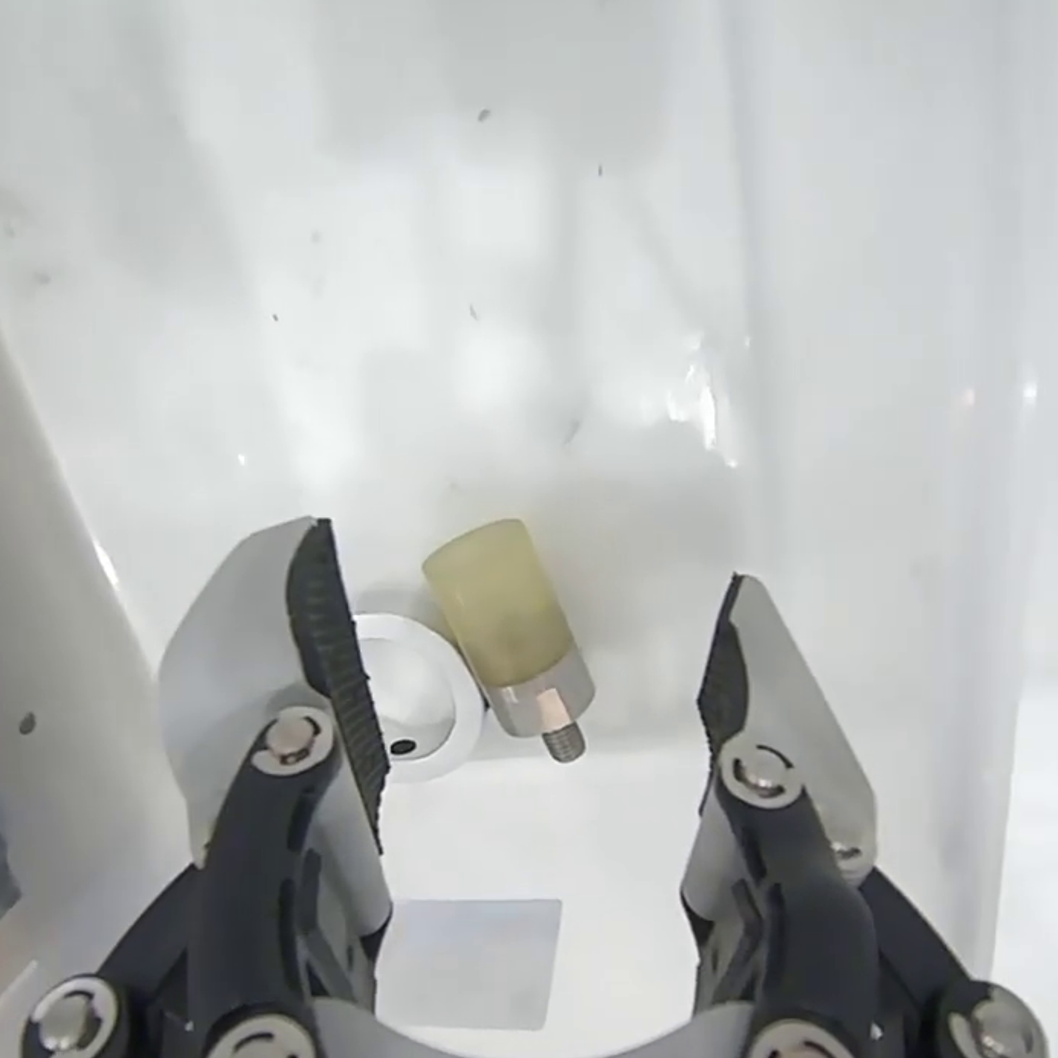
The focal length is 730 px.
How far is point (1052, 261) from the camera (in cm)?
13.7
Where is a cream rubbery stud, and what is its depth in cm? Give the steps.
Pixel: (498, 634)
Opposite edges: (465, 534), (567, 761)
Apparent size = sqrt((567 - 465)**2 + (761 - 534)**2) = 249 px
Physical size ~ 6.3 cm
Depth = focal length * physical size / apparent size = 730 * 6.3 / 249 = 18.5 cm
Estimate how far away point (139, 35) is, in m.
0.142
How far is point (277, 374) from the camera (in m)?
0.167
